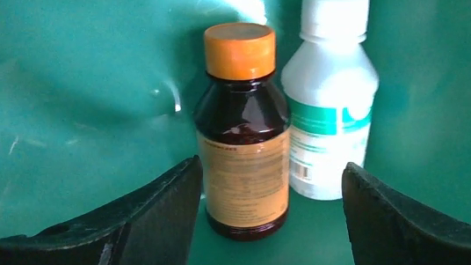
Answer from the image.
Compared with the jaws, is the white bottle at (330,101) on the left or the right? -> right
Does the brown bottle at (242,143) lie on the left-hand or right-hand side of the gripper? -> left
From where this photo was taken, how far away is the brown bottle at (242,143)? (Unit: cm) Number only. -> 14
